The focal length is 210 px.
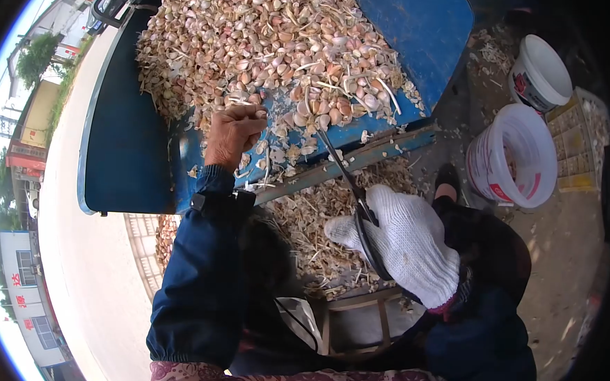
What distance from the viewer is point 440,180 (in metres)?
0.615

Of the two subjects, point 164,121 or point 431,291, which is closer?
point 431,291

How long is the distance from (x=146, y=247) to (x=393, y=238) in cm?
93.5

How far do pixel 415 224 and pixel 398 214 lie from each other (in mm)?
19

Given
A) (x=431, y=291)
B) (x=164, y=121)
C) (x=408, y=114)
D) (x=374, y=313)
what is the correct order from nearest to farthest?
(x=431, y=291) < (x=408, y=114) < (x=164, y=121) < (x=374, y=313)

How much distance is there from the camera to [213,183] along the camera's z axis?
272mm

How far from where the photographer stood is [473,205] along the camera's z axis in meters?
0.586

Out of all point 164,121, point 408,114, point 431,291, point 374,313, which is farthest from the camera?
point 374,313

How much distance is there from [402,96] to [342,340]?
2.748 feet

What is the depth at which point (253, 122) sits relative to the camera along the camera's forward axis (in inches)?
12.26

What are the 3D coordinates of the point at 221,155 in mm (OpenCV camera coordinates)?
(-115, -50, 279)

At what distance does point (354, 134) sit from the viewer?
359 millimetres

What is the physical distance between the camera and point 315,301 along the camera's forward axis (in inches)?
26.90

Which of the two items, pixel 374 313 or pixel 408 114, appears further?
pixel 374 313

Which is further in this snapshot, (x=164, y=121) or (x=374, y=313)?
(x=374, y=313)

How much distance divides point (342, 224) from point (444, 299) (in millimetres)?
121

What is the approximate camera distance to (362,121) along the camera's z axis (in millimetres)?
355

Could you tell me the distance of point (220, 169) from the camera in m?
0.278

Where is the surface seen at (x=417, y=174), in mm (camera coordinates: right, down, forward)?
(386, -54, 661)

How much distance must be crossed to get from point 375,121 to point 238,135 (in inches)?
9.12

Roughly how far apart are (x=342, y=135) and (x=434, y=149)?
1.545 feet

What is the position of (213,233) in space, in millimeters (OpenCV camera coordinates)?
(-125, 59, 270)

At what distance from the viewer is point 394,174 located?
68.0 centimetres
